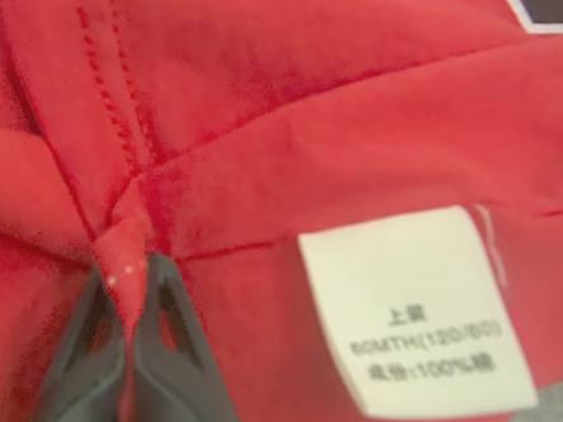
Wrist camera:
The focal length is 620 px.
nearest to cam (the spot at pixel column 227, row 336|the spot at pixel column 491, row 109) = spot at pixel column 227, row 336
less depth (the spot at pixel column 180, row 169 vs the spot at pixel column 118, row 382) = spot at pixel column 118, row 382
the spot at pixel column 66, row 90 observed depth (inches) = 3.9
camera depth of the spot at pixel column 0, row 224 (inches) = 3.5
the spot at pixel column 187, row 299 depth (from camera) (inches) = 3.6
